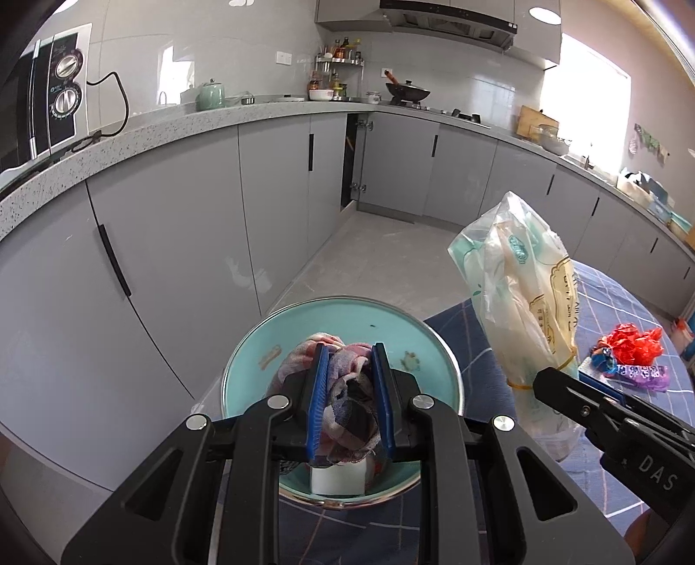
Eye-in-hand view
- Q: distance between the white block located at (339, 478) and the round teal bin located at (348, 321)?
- Straight line: 18.4 cm.
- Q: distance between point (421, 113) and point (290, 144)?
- Straight line: 103.2 cm.
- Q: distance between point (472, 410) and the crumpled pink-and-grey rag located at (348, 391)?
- Straight line: 17.7 cm.
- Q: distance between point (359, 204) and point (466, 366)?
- Straight line: 173.3 cm.
